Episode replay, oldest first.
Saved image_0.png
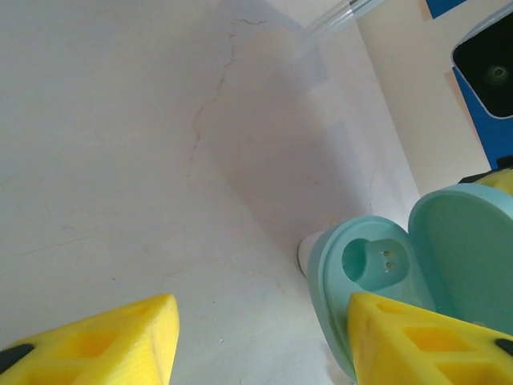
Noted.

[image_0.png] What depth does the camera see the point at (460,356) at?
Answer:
5.8 centimetres.
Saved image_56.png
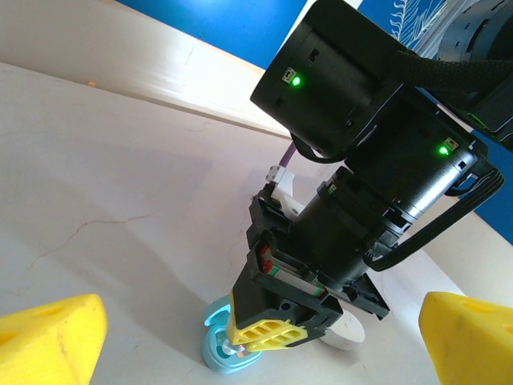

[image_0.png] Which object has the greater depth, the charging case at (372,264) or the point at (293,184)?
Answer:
The point at (293,184).
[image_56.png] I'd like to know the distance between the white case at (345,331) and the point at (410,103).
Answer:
26.5 centimetres.
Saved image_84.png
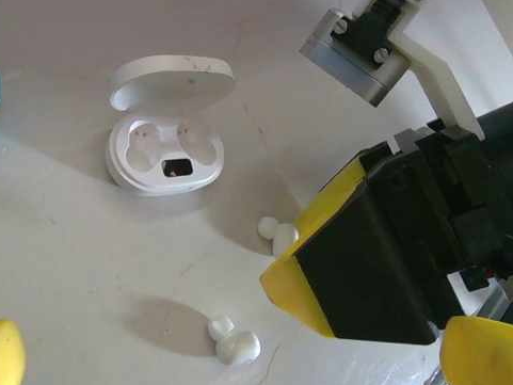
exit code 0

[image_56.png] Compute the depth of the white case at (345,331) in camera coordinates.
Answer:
34.0 centimetres.
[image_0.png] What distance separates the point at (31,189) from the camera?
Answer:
12.3 centimetres.
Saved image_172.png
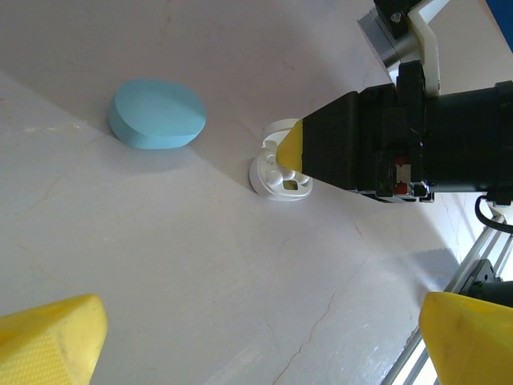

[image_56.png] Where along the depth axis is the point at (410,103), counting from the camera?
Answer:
16.4 centimetres.
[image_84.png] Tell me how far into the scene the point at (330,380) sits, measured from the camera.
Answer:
23.4 centimetres.
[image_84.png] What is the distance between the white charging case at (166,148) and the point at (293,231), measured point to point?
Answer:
8.8 centimetres.
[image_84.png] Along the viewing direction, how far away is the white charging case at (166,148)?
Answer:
19.4 centimetres.
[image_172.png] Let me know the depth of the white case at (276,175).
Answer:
24.4 centimetres.
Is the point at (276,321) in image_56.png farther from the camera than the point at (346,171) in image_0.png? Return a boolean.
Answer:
False
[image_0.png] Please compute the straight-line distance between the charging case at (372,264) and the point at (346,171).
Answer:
28.0 centimetres.
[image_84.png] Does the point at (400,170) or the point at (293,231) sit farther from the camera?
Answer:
The point at (293,231).
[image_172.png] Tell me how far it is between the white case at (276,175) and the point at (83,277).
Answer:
14.5 centimetres.
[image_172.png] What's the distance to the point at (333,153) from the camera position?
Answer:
18.7 centimetres.
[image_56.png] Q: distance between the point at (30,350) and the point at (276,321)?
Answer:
15.6 centimetres.
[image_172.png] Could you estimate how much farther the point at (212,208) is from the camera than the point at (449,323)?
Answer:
14.1 centimetres.
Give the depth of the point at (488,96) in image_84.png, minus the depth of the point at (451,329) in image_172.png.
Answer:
38.1 centimetres.
